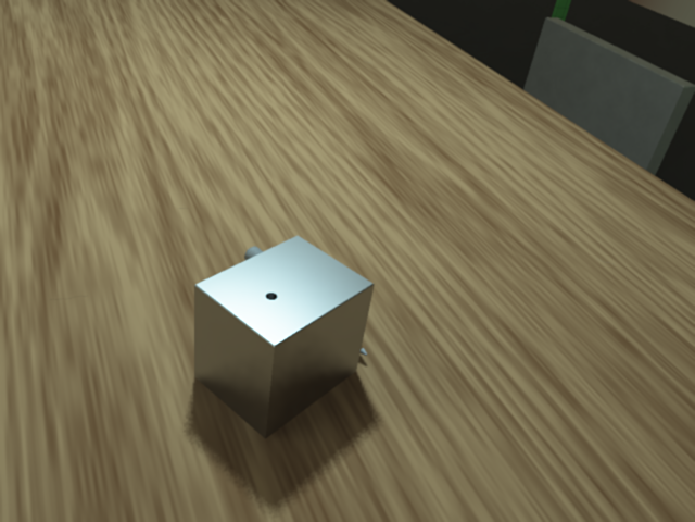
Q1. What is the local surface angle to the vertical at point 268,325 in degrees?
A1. 90 degrees

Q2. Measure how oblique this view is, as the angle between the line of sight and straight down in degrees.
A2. 55 degrees

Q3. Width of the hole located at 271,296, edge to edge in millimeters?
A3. 5 mm

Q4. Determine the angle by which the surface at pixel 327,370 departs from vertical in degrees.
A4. 0 degrees

